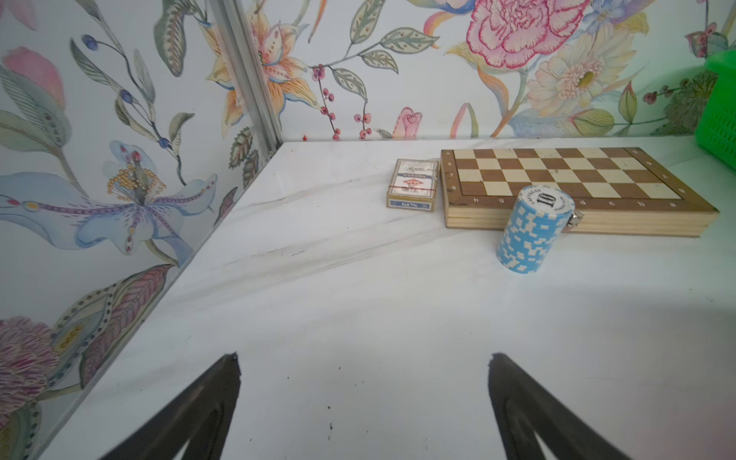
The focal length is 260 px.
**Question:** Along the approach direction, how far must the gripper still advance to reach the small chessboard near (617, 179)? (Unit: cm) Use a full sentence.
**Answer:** In the gripper's forward direction, the gap from the tips to the small chessboard near (617, 179) measures 20.7 cm.

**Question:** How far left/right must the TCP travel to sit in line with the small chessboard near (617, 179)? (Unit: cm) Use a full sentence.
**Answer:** Measured sideways from the fingers, the position of the small chessboard near (617, 179) is 28.0 cm right.

